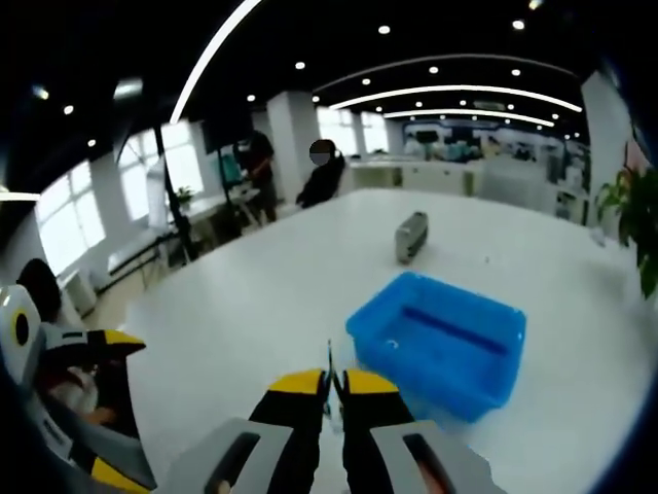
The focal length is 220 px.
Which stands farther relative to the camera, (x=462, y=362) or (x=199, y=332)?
(x=199, y=332)

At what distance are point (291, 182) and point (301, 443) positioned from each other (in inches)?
164.85

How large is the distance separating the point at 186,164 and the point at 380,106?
504.9 cm

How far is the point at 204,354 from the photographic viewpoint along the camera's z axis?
252mm

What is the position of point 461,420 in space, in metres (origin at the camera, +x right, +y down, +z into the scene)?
(0.120, 0.147, 0.135)

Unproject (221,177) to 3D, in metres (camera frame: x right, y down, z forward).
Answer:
(-0.872, -0.667, 1.468)

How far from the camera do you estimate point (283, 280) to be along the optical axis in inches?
15.96

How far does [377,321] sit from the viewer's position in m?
0.248

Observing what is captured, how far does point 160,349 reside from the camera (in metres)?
0.259

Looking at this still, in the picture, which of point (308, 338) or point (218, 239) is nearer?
point (308, 338)

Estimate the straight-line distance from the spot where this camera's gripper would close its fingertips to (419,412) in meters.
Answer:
0.116

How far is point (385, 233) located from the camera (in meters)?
0.541

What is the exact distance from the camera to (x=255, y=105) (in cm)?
343.9

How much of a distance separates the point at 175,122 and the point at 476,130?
6.526 meters

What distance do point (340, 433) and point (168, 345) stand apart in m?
0.306

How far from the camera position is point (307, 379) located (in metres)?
0.086

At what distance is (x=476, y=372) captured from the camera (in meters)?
0.174

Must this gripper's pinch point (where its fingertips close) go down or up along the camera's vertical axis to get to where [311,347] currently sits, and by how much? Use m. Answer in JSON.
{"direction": "down", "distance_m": 0.044}

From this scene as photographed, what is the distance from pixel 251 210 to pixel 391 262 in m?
2.153

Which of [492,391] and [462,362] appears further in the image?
[462,362]

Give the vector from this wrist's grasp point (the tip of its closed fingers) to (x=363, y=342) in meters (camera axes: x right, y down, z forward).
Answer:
(0.026, 0.015, 0.072)

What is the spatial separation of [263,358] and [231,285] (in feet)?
0.730

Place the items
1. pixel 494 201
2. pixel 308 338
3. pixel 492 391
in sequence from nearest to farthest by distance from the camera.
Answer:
pixel 492 391 → pixel 308 338 → pixel 494 201

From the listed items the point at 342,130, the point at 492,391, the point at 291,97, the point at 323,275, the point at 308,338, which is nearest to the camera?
the point at 492,391

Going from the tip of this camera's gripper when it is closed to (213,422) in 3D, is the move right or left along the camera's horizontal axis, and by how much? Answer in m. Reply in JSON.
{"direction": "left", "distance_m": 0.132}

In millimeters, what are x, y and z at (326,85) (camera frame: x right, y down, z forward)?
(-107, -3348, 3140)

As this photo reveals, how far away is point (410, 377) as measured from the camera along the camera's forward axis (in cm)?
16.9
